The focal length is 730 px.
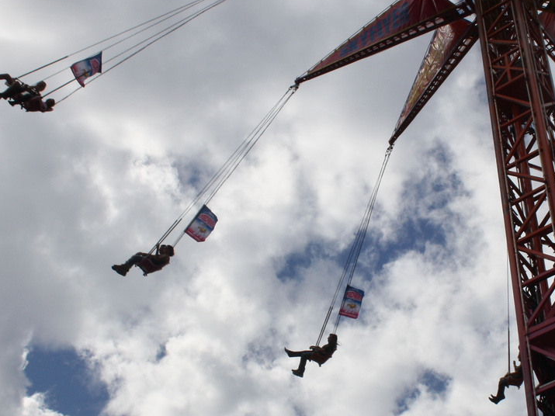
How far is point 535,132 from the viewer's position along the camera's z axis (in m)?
17.4

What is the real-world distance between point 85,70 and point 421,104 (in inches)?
398

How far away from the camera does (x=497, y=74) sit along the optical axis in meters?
20.0

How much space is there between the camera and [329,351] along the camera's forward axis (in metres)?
18.8

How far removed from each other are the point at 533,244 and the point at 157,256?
901 cm

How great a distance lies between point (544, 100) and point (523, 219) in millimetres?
3245

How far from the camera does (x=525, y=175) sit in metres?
18.1

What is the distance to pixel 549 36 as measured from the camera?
69.7ft

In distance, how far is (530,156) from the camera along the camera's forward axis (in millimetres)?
18201

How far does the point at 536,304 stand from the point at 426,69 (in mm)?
10099

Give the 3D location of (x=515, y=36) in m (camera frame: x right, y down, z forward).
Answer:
(6.63, -4.81, 20.15)

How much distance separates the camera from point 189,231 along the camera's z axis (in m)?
19.4

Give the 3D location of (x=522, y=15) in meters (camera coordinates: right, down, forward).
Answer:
(6.57, -5.20, 19.46)

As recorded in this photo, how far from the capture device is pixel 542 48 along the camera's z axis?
64.4 ft

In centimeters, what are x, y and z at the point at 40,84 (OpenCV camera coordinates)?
(-541, -281, 1795)

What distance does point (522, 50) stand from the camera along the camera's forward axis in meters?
18.6

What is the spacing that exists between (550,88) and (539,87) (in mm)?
720
